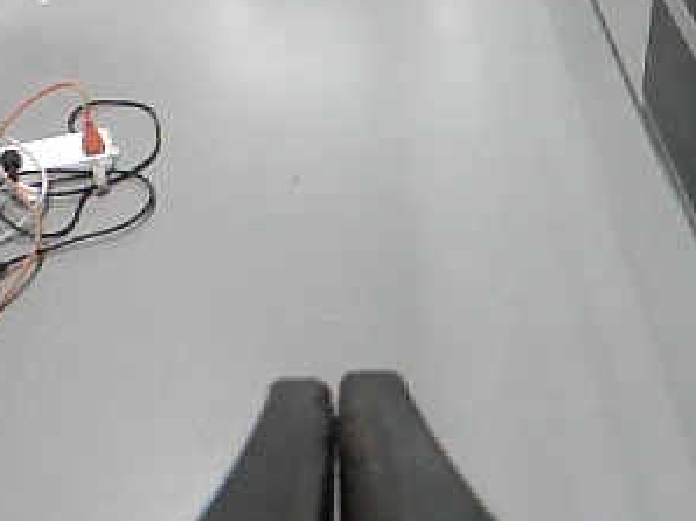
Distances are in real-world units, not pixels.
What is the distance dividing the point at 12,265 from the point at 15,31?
75.1 centimetres

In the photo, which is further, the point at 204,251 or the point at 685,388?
the point at 204,251

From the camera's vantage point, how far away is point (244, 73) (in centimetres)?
201.6

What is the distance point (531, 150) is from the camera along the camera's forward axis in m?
1.789

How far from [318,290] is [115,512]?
0.415 m

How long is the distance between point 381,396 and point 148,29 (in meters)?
2.133

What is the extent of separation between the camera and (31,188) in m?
1.727

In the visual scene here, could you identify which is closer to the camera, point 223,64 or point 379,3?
point 223,64

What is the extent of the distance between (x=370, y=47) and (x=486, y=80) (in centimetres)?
23.9

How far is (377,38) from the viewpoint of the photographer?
2103mm

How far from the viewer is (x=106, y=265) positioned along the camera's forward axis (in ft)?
5.242

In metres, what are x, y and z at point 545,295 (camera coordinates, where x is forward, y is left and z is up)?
(1.519, -0.257, -0.045)

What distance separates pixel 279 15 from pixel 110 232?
28.11 inches

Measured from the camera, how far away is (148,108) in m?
1.932

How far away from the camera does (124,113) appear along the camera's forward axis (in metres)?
1.921

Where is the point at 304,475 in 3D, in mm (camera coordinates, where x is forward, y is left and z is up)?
(95, 4, -17)

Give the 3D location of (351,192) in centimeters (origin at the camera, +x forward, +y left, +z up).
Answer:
(171.4, -0.5, 10.1)

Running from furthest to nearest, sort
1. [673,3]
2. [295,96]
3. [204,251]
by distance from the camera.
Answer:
1. [295,96]
2. [204,251]
3. [673,3]

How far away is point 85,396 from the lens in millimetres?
1398

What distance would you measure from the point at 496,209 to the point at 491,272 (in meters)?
0.145

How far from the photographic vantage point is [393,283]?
60.90 inches

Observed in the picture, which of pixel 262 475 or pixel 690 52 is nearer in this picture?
pixel 262 475

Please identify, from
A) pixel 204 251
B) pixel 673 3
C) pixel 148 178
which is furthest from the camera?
pixel 148 178
